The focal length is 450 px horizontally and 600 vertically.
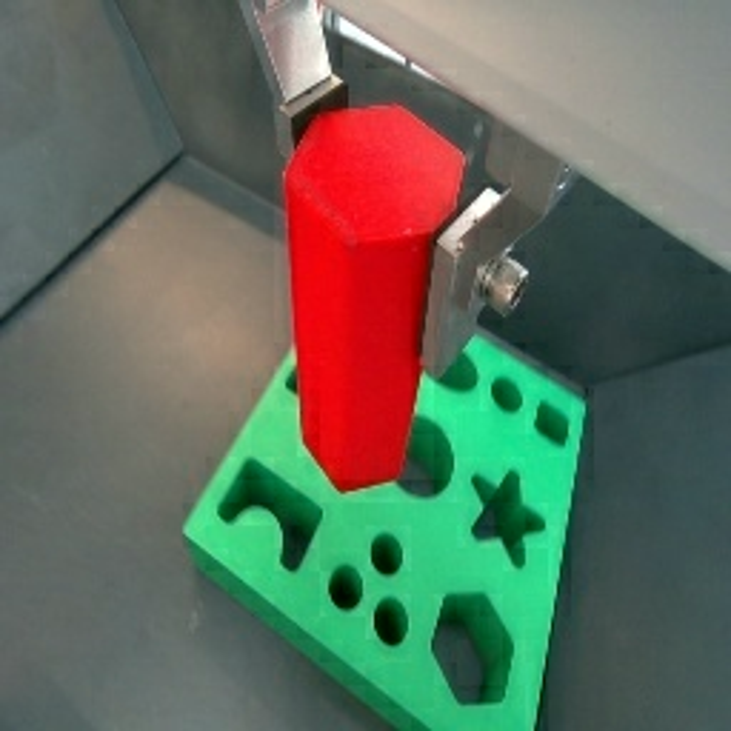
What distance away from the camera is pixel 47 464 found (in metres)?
0.341

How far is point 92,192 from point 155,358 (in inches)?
6.53

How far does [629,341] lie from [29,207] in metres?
0.566

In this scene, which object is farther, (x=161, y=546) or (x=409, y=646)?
(x=161, y=546)

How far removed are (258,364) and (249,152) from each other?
0.200 meters

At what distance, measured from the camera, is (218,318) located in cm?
42.7

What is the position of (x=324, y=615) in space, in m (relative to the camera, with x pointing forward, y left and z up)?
(0.271, 0.020, -0.114)

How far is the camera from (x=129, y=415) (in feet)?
1.209

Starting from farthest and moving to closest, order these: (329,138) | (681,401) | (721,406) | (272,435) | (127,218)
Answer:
(127,218)
(681,401)
(721,406)
(272,435)
(329,138)

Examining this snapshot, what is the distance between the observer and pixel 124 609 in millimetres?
303

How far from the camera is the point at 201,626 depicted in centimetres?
30.4

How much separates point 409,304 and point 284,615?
0.199m

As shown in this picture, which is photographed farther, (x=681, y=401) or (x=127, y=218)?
(x=127, y=218)

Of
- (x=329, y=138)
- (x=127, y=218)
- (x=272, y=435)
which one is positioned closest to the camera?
(x=329, y=138)

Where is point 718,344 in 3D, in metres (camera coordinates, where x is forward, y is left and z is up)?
(0.377, -0.308, 0.014)

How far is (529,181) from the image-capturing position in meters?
0.096

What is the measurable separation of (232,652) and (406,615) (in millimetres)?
121

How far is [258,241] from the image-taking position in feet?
1.577

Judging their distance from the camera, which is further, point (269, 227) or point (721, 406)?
point (269, 227)

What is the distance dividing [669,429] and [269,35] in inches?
14.97

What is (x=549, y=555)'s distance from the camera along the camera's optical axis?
309 mm

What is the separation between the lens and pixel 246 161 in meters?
0.502

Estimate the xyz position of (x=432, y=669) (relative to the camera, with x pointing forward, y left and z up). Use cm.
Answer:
(26.5, -4.5, -13.7)
